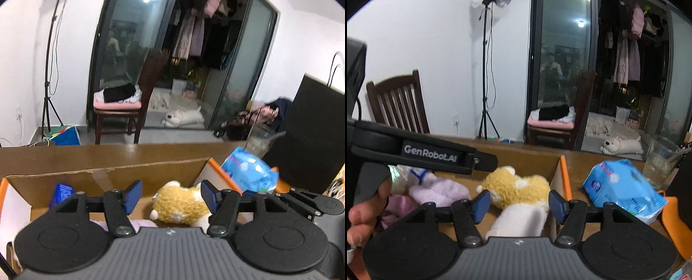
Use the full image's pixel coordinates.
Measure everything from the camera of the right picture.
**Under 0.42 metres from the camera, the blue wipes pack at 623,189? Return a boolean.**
True

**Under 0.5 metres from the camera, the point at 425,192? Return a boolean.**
True

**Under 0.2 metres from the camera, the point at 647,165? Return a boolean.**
False

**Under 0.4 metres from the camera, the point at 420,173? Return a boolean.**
True

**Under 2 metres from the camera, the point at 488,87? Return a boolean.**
True

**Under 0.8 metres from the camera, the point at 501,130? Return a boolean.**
False

